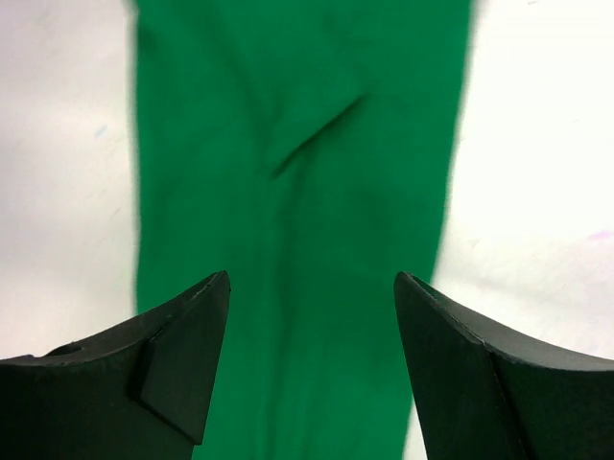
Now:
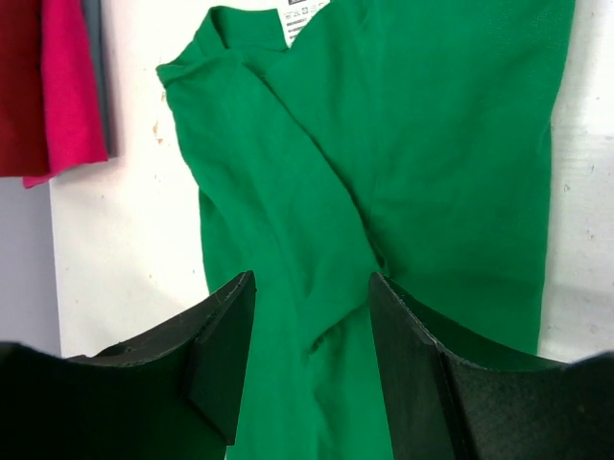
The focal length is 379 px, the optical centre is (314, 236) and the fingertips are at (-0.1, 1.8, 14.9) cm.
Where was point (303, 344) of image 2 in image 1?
[267, 167]
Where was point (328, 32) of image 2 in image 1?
out of view
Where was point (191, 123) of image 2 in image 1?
out of view
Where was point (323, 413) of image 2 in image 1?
[280, 235]
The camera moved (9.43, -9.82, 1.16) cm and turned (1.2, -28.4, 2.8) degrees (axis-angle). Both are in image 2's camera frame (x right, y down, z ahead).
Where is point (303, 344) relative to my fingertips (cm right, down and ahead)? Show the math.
Match in image 1: (267, 167)
Lens distortion: small
Corrected for the turn = (267, 167) rotated by (-1.2, 28.4, -2.8) degrees = (458, 169)
Shift in y = 169 - 344 = -175 px
Pixels from centre = 169 - 236 = -67 px
Depth = (focal length * move down - pixels from centre * move ahead) / shift = (379 * (-9.82) - (-67) * 1.16) / (-175) = (-3721.78 - (-77.72)) / (-175) = -3644.06 / (-175) = 20.8 cm
Right of the camera = (x - centre x) * depth / focal length = (303 - 314) * 20.8 / 379 = -0.6 cm
Down from the camera = (y - centre y) * depth / focal length = (344 - 236) * 20.8 / 379 = 5.9 cm
From the fingertips = (right, down, depth) - fingertips = (-0.6, 5.9, 20.8) - (-0.1, 1.8, 14.9) = (-0.5, 4.1, 5.9) cm
Would the fingertips close on that exact spot? no
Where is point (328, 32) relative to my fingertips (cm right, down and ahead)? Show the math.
Match in image 1: out of view, so can't triangulate
Estimated depth: about 19.6 cm
Right of the camera: about 0.7 cm
Down from the camera: about -10.7 cm
From the fingertips = (right, down, depth) - fingertips = (0.7, -10.7, 19.6) - (-0.1, 1.8, 14.9) = (0.8, -12.5, 4.7) cm
Would the fingertips close on that exact spot? no
